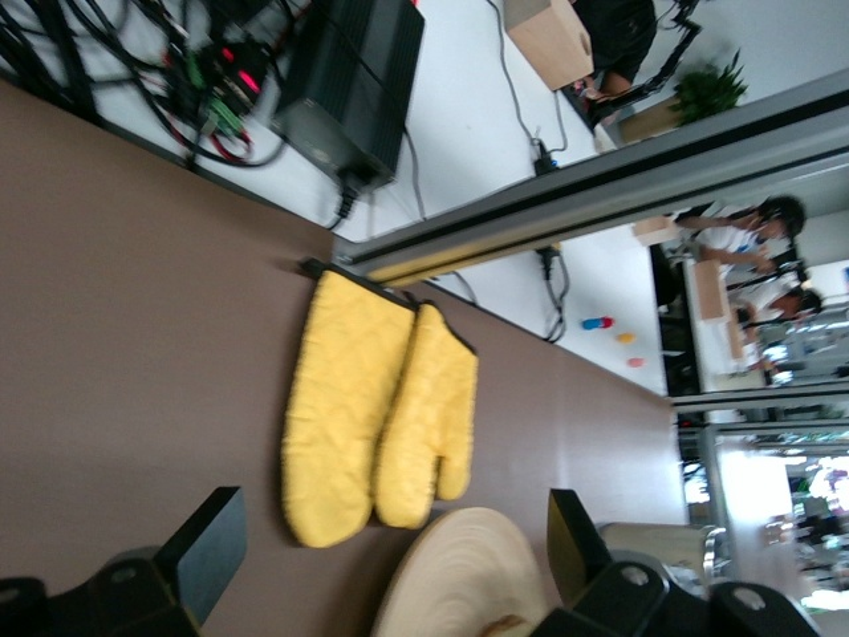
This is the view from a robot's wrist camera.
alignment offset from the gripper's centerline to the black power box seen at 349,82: Left 63 mm, then up 257 mm
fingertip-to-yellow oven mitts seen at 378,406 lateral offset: Left 37 mm
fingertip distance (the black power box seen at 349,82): 425 mm
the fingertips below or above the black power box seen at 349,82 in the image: Below
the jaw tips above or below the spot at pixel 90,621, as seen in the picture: Above
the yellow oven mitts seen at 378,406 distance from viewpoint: 480 mm
